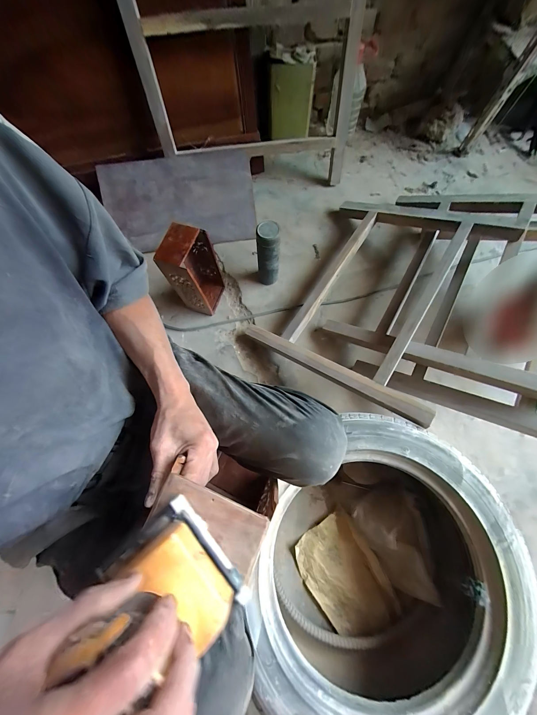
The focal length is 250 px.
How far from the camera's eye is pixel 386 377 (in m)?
0.62

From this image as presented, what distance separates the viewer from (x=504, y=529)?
488 mm

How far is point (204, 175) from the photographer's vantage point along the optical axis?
0.87 m

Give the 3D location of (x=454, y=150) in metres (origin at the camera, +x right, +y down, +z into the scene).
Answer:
(0.872, -0.974, 1.171)

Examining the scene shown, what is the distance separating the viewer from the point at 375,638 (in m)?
0.58

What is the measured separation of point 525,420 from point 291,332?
57.6 cm

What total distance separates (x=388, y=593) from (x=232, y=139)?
149.1 centimetres

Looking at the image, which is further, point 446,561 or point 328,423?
point 446,561

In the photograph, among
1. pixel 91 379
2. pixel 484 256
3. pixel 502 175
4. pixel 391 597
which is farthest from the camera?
pixel 502 175

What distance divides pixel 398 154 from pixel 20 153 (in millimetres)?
1500

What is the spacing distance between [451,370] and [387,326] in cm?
19.3

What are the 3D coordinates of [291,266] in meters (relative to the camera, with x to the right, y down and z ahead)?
(0.084, -0.329, 0.897)

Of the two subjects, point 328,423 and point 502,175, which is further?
point 502,175

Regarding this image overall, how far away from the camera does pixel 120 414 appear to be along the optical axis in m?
0.33

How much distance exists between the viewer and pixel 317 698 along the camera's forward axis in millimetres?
432

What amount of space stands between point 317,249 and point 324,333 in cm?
33.8

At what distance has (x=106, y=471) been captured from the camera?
1.152 ft

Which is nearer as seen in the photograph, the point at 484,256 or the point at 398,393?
the point at 398,393

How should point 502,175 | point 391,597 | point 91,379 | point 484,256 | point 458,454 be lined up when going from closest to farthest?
point 91,379 < point 458,454 < point 391,597 < point 484,256 < point 502,175

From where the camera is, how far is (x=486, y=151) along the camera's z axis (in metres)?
1.16

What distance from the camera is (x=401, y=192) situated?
105.4 cm

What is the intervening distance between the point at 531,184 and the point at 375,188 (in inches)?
25.87

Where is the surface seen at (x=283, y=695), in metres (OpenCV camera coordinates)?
(0.026, 0.571, 0.420)
